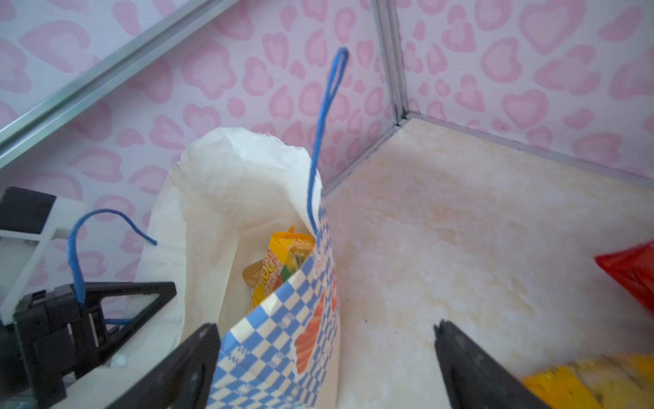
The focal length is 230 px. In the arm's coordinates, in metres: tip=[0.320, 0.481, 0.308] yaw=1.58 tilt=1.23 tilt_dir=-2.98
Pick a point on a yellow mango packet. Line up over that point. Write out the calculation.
Yellow mango packet: pixel (289, 250)
Where the gripper would land: (411, 394)
Gap right in the image ≈ -0.124 m
Gap up in the image ≈ 0.158 m
Image right, in the arm's axes = (cos(yaw), sin(yaw)) = (cos(1.58), sin(1.58)) = (-0.009, 1.000)
Image up, in the arm's axes = (-sin(yaw), cos(yaw)) = (-1.000, -0.009)
Move = gap right * image right + gap up * image up = -0.124 * (-0.009, 1.000) + 0.158 * (-1.000, -0.009) = (-0.157, -0.125) m
Goal = tip + move = (0.320, 0.481) + (-0.157, -0.125) = (0.163, 0.356) m
Length of the move = sqrt((-0.157)^2 + (-0.125)^2) = 0.201 m
Lined up before moving (within 0.02 m)? 0.201 >= 0.02, so no
